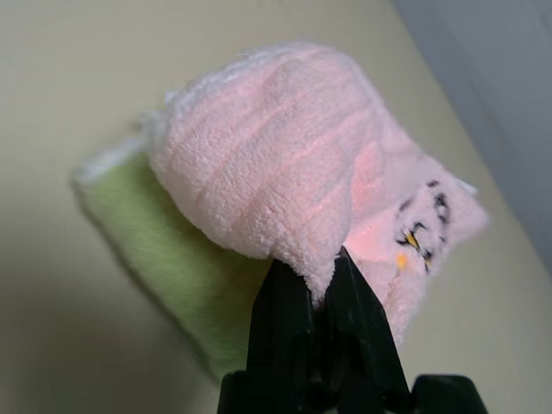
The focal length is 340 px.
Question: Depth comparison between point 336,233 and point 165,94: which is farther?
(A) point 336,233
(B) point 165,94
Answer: (B)

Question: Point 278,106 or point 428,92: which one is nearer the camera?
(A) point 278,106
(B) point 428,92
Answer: (A)

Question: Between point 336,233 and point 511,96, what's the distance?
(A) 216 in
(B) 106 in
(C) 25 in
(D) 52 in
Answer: (D)

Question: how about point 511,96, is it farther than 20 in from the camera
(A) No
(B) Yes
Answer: (B)

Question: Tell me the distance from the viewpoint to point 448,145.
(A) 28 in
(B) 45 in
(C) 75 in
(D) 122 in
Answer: (A)

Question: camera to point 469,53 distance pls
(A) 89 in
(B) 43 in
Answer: (B)

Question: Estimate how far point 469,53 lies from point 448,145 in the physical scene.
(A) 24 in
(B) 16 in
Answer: (A)

